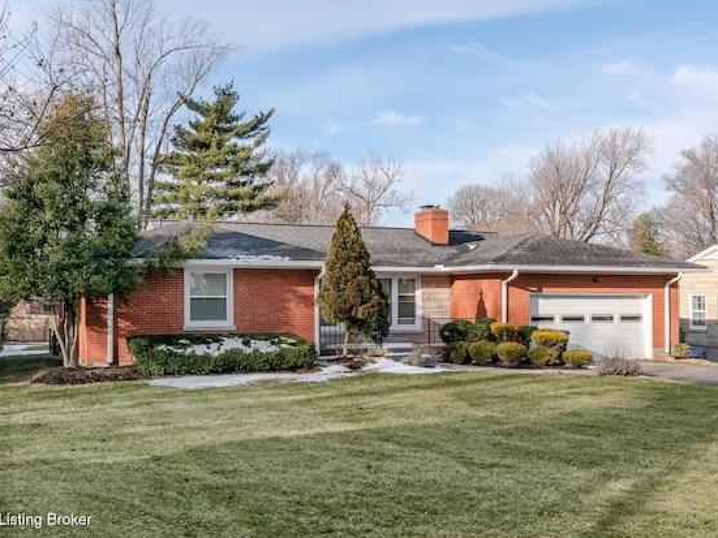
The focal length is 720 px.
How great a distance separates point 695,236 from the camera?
48707 mm

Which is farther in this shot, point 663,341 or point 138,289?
point 663,341

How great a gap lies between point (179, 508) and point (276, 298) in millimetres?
12608

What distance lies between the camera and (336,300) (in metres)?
16.6

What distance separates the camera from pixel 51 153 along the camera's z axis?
1467 centimetres

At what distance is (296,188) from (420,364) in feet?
110

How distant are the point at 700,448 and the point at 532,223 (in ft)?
128

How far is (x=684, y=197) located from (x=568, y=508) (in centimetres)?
4834

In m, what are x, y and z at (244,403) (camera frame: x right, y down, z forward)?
(-1.95, 2.28, 12.29)

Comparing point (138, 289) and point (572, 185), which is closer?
point (138, 289)

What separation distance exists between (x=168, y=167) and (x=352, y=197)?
12.8 meters

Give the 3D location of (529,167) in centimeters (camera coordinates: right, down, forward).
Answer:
(1098, -654, 4644)

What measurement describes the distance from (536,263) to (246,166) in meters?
24.4

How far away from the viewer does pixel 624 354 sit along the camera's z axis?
20.7 meters

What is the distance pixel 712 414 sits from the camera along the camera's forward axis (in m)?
11.4

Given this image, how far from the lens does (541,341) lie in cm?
1806

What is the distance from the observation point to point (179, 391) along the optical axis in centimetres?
1382

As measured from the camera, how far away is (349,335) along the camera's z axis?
17.9m

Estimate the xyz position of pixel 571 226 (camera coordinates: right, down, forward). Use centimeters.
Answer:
(1331, -269, 4525)

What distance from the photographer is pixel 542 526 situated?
220 inches

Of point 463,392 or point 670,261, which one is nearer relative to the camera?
point 463,392

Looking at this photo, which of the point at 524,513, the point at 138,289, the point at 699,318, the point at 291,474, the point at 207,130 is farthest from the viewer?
the point at 207,130

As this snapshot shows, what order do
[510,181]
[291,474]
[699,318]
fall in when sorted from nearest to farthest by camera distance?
[291,474] < [699,318] < [510,181]
